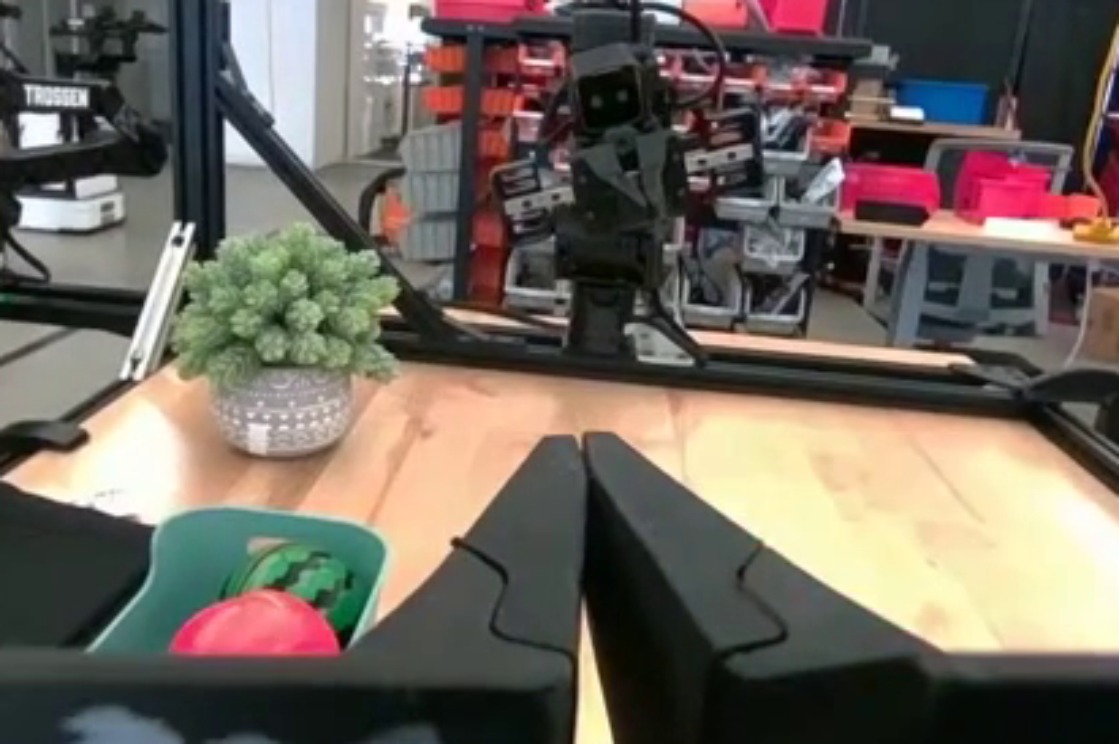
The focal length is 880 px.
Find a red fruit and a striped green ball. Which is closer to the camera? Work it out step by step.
Red fruit: at (259, 625), depth ≈ 29.5 cm
Striped green ball: at (289, 568), depth ≈ 34.8 cm
Compare the depths: 29.5 < 34.8
Closer: red fruit
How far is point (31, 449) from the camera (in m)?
0.554
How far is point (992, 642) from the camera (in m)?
0.422
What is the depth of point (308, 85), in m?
4.707
